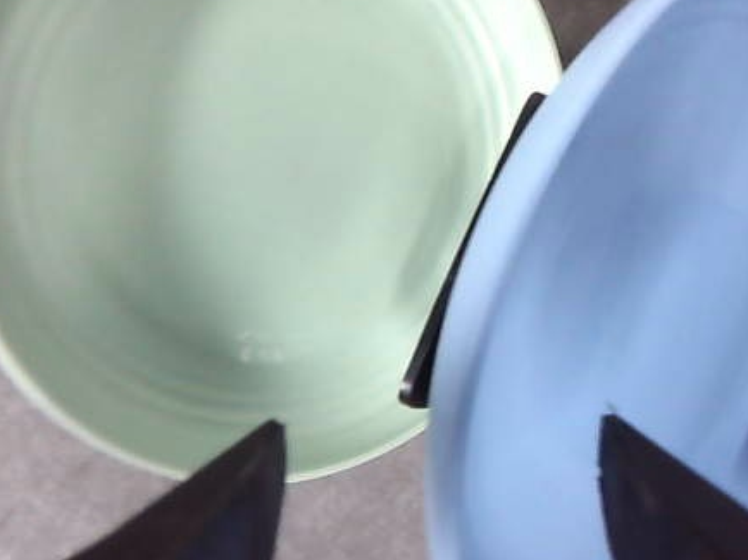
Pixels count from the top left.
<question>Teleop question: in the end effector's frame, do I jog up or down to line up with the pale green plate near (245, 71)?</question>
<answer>up</answer>
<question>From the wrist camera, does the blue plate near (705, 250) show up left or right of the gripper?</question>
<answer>right</answer>
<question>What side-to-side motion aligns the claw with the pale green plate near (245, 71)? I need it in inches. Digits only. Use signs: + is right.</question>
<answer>-2.4</answer>
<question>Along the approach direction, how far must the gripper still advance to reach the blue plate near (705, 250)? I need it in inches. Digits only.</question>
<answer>3.5</answer>
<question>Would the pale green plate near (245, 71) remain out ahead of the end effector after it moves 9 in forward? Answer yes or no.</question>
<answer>no</answer>
